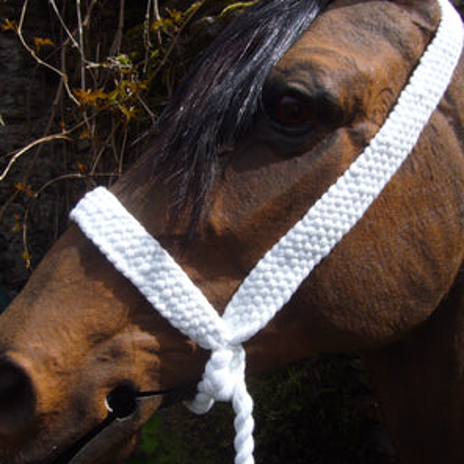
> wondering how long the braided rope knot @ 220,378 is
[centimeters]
7.5 cm
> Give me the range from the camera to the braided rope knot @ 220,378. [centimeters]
65.2 cm
